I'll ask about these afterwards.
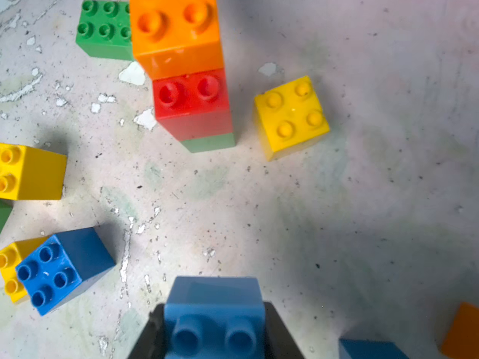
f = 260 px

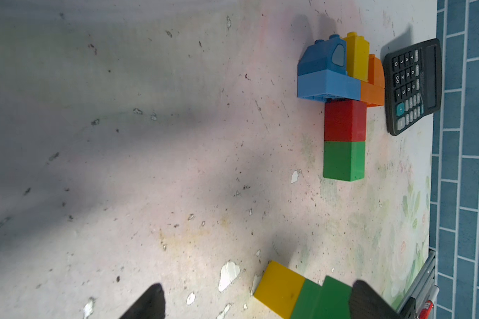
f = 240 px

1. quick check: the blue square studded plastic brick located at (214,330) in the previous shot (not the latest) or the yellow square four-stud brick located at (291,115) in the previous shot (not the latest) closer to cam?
the blue square studded plastic brick
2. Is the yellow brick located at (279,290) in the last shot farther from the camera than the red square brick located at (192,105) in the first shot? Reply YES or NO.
YES
